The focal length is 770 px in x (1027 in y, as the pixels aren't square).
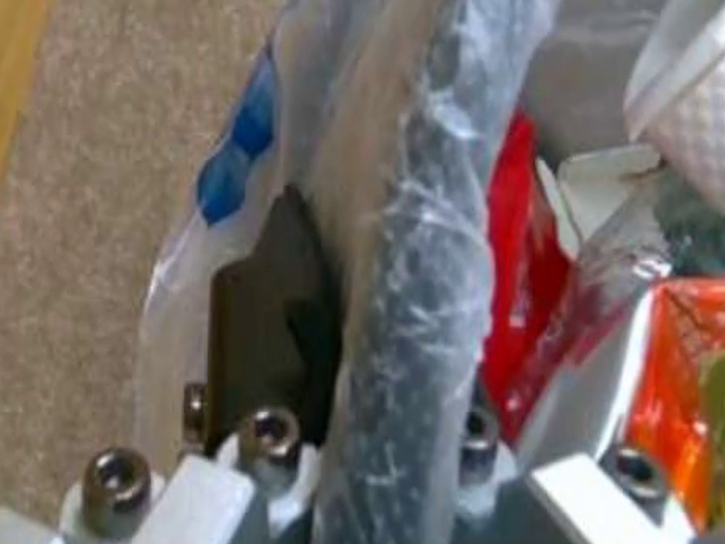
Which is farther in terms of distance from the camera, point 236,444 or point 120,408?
point 120,408

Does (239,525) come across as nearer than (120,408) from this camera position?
Yes

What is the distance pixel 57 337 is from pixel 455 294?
351mm

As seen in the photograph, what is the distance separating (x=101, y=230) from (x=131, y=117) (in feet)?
0.19

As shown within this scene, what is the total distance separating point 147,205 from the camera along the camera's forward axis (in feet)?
1.40

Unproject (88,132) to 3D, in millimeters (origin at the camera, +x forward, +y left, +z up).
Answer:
(437, 163, 62)

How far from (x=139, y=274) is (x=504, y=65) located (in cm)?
34.7

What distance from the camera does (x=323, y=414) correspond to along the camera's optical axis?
110mm

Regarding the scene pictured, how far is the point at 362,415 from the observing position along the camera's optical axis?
9.3cm

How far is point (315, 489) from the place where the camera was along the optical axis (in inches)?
3.85

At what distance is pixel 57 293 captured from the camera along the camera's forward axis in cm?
40.5

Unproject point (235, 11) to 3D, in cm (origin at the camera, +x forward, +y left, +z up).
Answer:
(47.2, 8.0, 12.2)

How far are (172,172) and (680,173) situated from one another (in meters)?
0.33

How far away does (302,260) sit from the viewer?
123mm

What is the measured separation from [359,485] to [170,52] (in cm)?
40.3

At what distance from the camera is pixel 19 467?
0.37 metres

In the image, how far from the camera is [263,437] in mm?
102

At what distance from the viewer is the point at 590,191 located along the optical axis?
0.18 m

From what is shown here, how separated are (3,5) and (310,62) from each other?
33.1 centimetres

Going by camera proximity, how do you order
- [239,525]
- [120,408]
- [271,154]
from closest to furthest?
[239,525] → [271,154] → [120,408]

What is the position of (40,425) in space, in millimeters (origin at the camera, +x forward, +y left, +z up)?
(382, 168, -60)

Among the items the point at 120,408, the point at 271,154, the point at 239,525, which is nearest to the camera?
the point at 239,525
